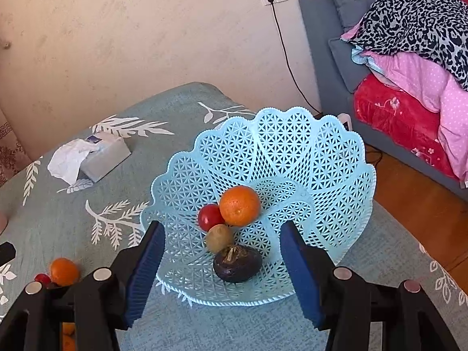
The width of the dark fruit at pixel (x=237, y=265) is 4.1 cm.
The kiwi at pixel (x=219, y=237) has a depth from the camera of 21.9 cm.
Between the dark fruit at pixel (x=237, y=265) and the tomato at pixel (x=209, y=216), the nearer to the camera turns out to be the dark fruit.
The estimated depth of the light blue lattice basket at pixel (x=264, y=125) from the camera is 28.5 cm.
